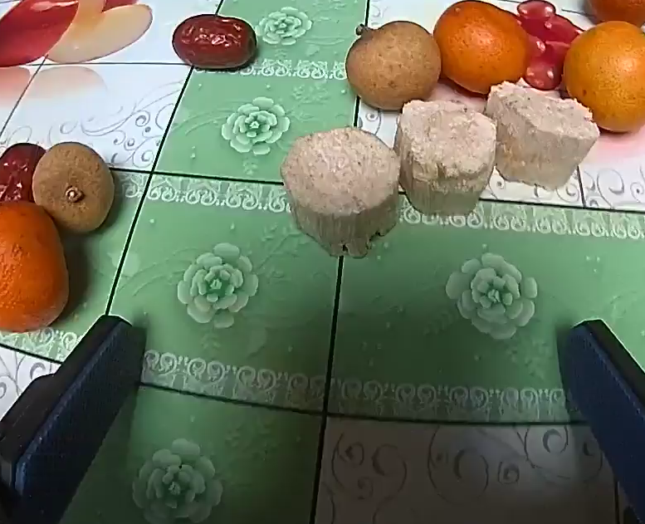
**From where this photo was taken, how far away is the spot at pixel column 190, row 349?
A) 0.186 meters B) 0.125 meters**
B) 0.125 meters

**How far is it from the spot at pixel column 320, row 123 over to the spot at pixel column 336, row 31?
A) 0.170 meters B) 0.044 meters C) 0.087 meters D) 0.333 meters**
B) 0.044 meters

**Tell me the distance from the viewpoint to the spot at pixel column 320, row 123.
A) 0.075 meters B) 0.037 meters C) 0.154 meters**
C) 0.154 meters

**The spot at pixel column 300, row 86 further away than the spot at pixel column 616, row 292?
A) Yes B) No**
A) Yes

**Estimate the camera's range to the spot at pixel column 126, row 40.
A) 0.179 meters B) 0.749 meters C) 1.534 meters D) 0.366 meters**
A) 0.179 meters

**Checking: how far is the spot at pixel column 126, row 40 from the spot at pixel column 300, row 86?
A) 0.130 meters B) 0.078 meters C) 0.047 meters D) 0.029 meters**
B) 0.078 meters

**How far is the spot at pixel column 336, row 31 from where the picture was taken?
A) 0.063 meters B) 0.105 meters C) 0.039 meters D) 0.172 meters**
D) 0.172 meters

